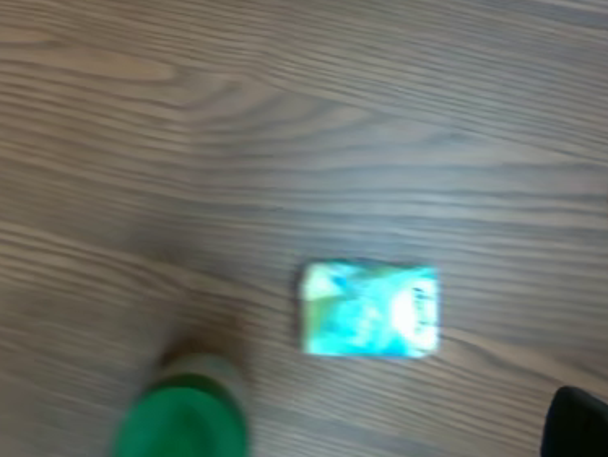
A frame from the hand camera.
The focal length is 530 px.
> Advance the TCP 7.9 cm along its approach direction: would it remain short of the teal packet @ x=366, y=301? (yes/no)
yes
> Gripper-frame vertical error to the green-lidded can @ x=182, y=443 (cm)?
down by 12 cm
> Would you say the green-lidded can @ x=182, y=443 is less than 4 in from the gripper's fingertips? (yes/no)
no
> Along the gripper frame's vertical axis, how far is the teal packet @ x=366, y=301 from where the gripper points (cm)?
down by 9 cm
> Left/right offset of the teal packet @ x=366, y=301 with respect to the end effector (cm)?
right by 7 cm
